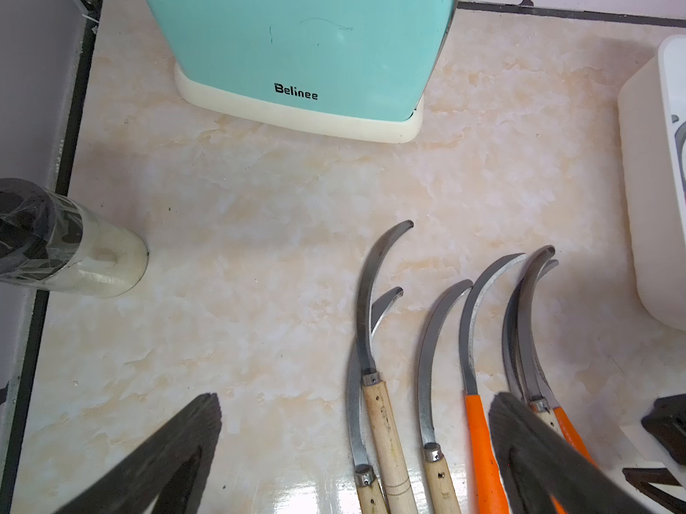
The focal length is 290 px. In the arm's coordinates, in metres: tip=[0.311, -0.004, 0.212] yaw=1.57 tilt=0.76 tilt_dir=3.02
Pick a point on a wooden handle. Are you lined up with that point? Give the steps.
Wooden handle: at (378, 405)
Spot straight below the gripper: (330, 363)
Error right in the image ≈ 0.044 m
Error up in the image ≈ -0.033 m
Image right, in the arm's axes = (cos(yaw), sin(yaw)) = (cos(1.57), sin(1.57)) = (0.001, 1.000)
Image up, in the arm's axes = (-sin(yaw), cos(yaw)) = (-1.000, 0.001)
Move = error right * image right + error up * image up = 0.044 * (0.001, 1.000) + (-0.033) * (-1.000, 0.001) = (0.033, 0.044) m
Target = tip + move = (0.311, -0.004) + (0.033, 0.044) = (0.344, 0.040) m
Length of the move = sqrt(0.033^2 + 0.044^2) = 0.055 m
Lined up (within 0.02 m)? 0.055 >= 0.02, so no
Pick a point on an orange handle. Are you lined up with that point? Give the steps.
Orange handle: at (490, 480)
Spot straight below the gripper: (330, 363)
Error right in the image ≈ 0.147 m
Error up in the image ≈ -0.096 m
Image right, in the arm's axes = (cos(yaw), sin(yaw)) = (cos(1.57), sin(1.57)) = (0.001, 1.000)
Image up, in the arm's axes = (-sin(yaw), cos(yaw)) = (-1.000, 0.001)
Move = error right * image right + error up * image up = 0.147 * (0.001, 1.000) + (-0.096) * (-1.000, 0.001) = (0.096, 0.147) m
Target = tip + move = (0.311, -0.004) + (0.096, 0.147) = (0.407, 0.143) m
Length of the move = sqrt(0.096^2 + 0.147^2) = 0.176 m
Lined up (within 0.02 m)? 0.176 >= 0.02, so no
